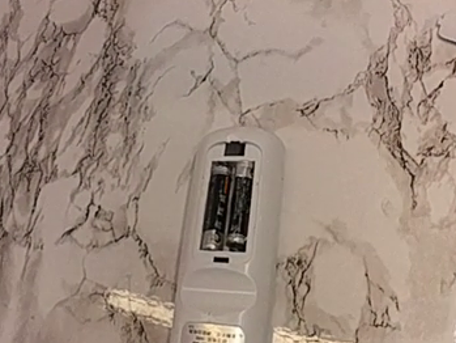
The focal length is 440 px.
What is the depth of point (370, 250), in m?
0.21
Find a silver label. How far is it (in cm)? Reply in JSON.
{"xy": [199, 337], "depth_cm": 18.2}
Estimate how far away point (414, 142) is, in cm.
22.6
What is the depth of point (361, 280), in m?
0.20
